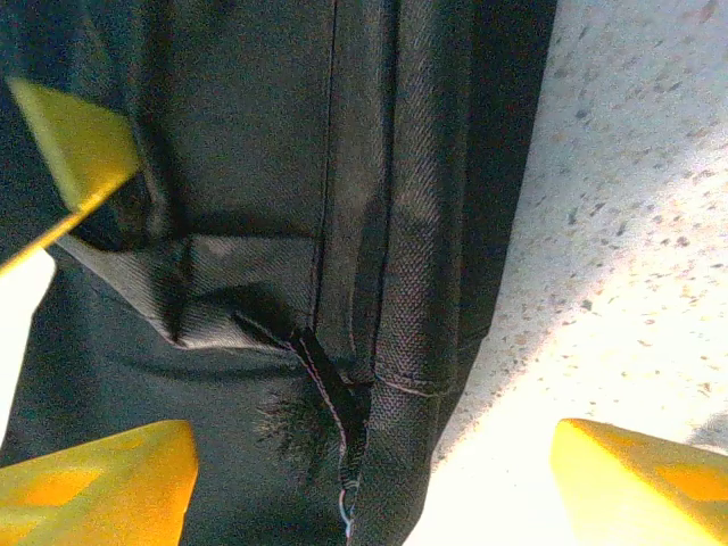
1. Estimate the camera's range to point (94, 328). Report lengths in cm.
24.0 centimeters
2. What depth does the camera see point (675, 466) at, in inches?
2.8 inches
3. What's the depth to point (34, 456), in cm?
27.1 centimeters
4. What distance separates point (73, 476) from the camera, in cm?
7.1 centimeters
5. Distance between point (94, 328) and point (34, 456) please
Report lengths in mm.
105 millimeters
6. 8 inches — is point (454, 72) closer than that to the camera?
yep
